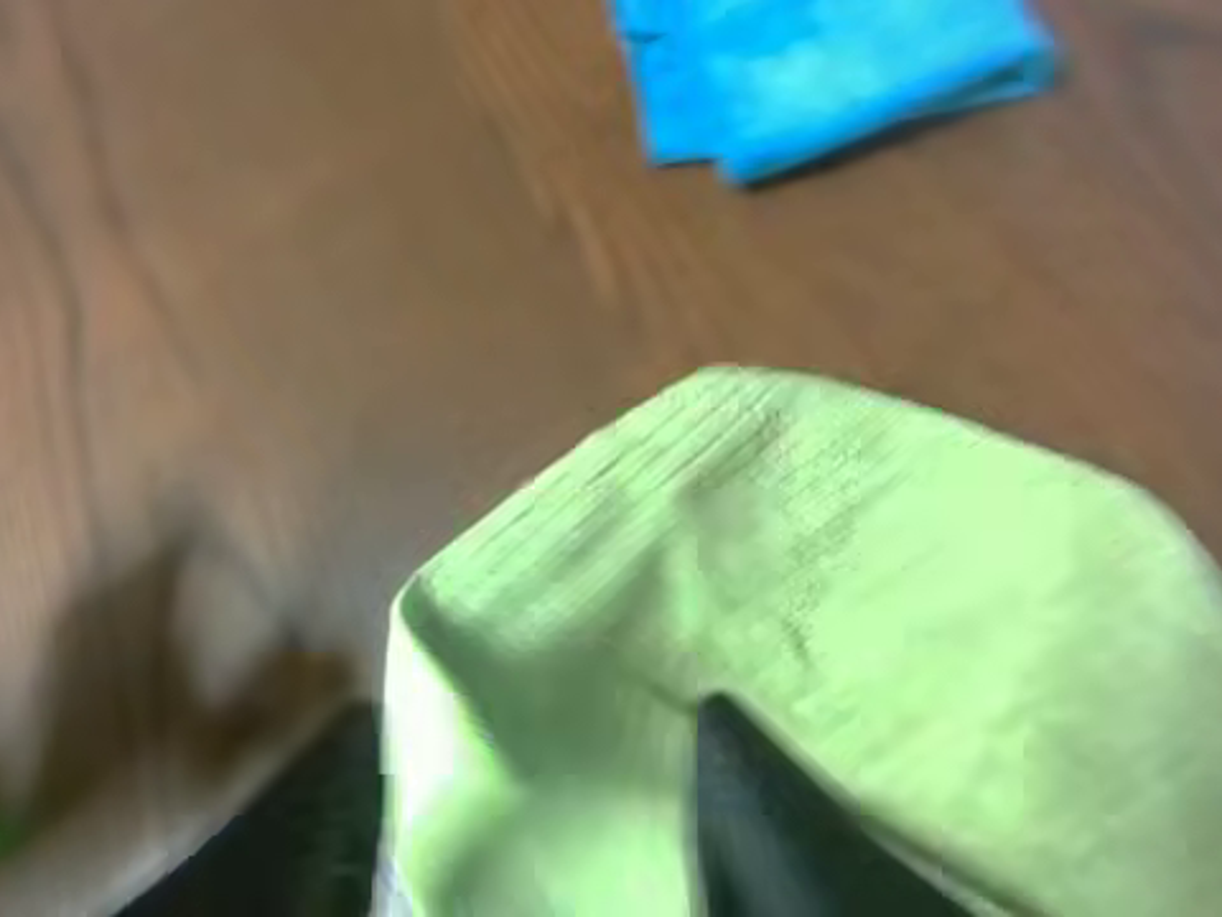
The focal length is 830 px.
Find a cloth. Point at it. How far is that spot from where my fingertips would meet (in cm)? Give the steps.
Where the fingertips would meet: at (525, 758), depth ≈ 9.5 cm
Cloth: at (775, 80), depth ≈ 34.5 cm
Ahead = object depth - fingertip depth = 34.5 - 9.5 = 25.0 cm
Right of the fingertips ≈ 10.4 cm
Down from the fingertips ≈ -19.2 cm
Distance = sqrt(ahead^2 + right^2 + down^2) = sqrt(25.0^2 + 10.4^2 + (-19.2)^2) = 33.2 cm
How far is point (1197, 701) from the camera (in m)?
0.244
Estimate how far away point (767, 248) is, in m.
0.350
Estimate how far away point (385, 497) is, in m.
0.350
